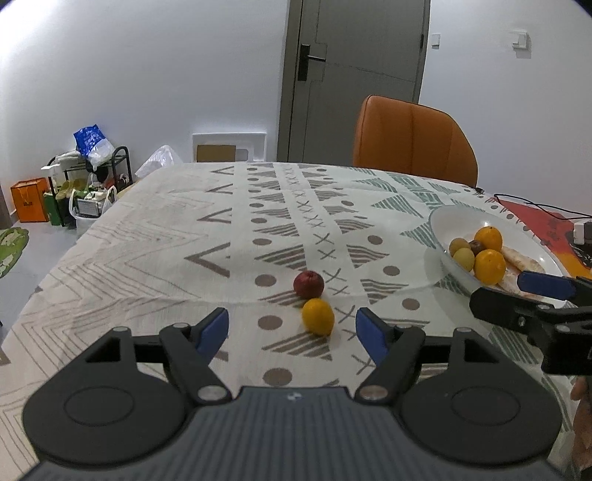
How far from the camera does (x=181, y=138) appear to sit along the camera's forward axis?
5.020ft

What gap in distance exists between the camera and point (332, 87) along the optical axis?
1448 millimetres

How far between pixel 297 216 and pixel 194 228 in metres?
0.123

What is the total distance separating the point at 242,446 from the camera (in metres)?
0.042

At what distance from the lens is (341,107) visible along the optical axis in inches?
60.04

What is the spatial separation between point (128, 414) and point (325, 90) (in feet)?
5.682

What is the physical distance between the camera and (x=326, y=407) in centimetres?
5.4

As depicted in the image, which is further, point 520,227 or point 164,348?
point 520,227

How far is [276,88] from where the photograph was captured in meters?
1.435

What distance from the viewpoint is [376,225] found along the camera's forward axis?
0.319m

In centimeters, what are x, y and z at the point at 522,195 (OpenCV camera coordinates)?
(92.3, -21.0, 81.1)

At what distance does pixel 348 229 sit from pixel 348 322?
12.5cm

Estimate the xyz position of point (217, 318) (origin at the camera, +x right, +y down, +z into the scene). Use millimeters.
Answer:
(-35, 33, 122)

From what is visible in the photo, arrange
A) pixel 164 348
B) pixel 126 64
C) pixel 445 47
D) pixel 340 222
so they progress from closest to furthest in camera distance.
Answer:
1. pixel 164 348
2. pixel 340 222
3. pixel 445 47
4. pixel 126 64

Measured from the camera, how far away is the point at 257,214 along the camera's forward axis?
12.92 inches

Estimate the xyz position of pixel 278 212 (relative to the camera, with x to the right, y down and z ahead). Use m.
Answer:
(-0.019, -0.042, 0.337)

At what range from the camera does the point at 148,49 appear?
1167 mm

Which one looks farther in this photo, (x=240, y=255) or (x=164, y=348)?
(x=240, y=255)

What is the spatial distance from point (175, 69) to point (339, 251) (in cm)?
164.2

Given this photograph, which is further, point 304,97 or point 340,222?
point 304,97

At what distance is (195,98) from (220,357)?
1657 mm

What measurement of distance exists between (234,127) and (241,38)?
0.567m

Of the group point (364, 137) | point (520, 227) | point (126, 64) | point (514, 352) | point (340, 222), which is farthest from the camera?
point (126, 64)
